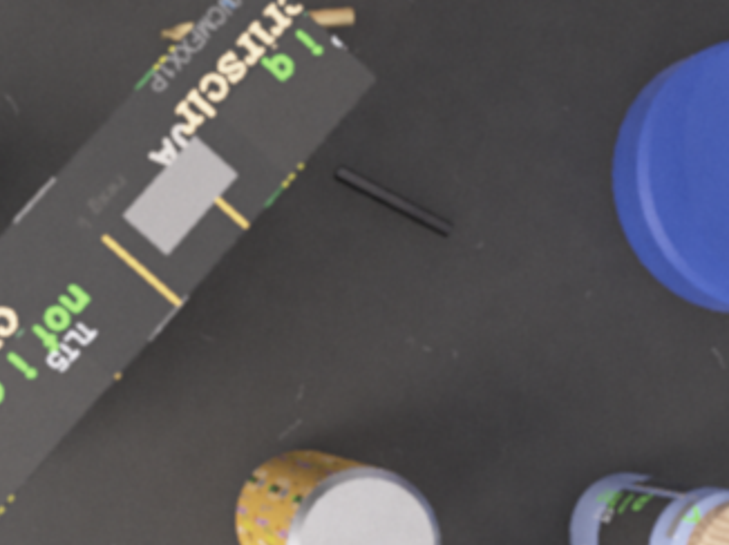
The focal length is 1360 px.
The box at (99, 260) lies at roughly 16 inches from the camera.
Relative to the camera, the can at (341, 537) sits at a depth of 22 inches.
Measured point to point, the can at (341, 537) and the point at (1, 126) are 10 inches apart.
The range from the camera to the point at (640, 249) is 29 inches.
